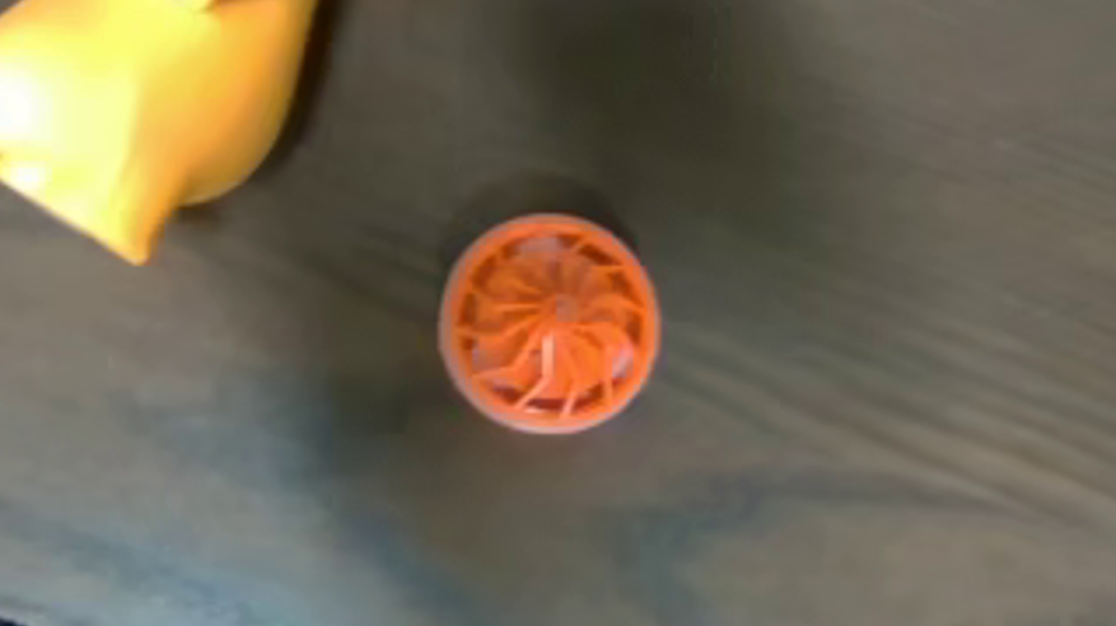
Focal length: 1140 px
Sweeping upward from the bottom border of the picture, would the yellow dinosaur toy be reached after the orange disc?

yes

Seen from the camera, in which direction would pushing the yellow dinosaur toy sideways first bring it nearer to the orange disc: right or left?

right

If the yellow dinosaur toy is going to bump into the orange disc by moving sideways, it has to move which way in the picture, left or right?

right

